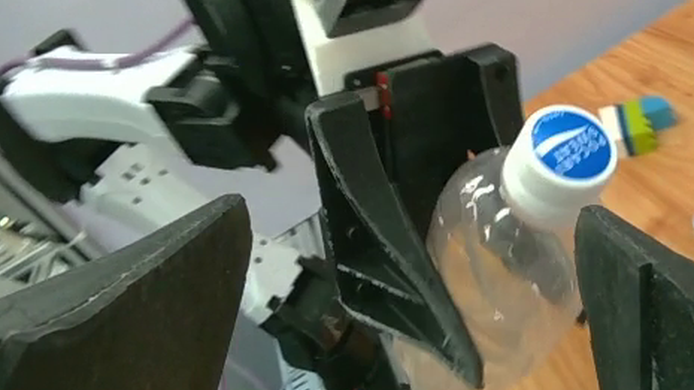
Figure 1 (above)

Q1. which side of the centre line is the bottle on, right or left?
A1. Right.

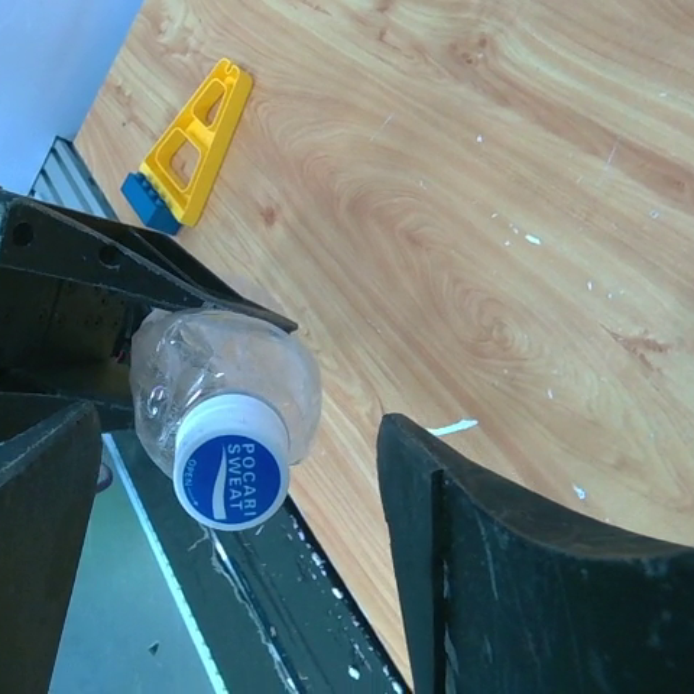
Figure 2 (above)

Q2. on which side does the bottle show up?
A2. Left.

